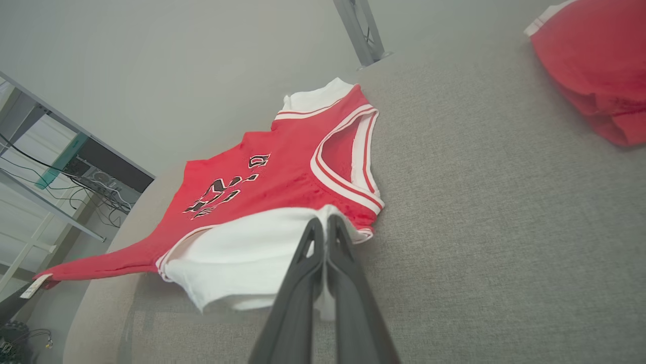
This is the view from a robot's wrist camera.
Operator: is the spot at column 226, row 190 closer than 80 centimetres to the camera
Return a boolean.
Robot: true
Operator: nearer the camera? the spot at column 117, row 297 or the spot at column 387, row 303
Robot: the spot at column 387, row 303
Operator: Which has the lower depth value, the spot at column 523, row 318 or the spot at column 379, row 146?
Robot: the spot at column 523, row 318
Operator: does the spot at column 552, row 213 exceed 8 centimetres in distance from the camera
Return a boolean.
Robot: true
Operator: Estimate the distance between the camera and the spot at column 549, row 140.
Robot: 19.3 centimetres
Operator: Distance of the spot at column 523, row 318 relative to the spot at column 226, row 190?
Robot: 35.9 centimetres
